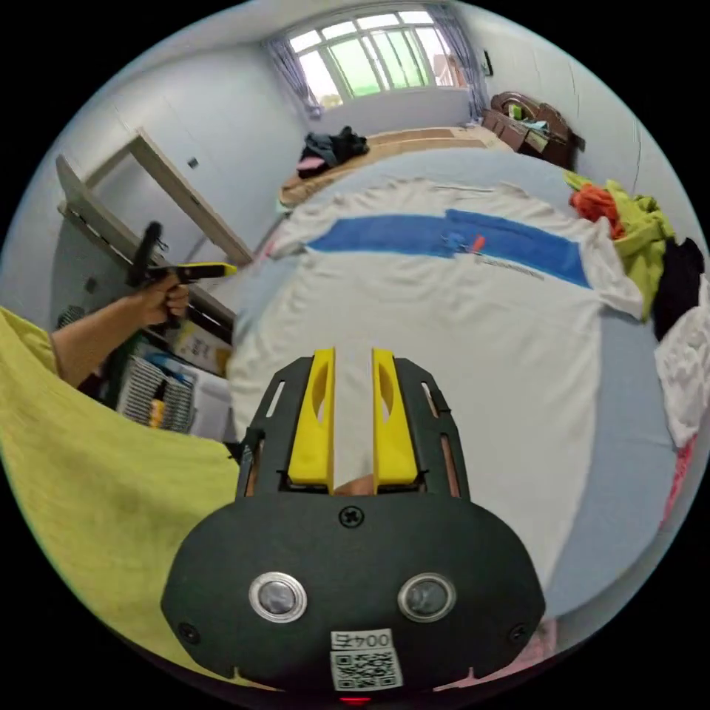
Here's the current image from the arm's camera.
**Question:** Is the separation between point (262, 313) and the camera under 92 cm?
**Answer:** yes

